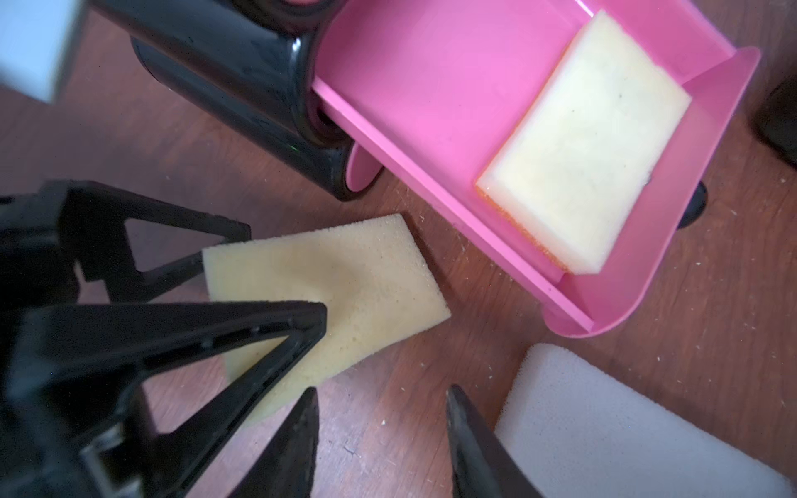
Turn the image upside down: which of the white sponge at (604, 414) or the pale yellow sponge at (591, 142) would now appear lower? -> the pale yellow sponge
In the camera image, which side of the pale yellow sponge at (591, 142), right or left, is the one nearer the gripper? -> left
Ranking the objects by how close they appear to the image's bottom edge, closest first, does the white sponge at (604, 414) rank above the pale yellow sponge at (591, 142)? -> yes
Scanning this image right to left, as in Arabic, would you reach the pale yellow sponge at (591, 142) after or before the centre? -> before
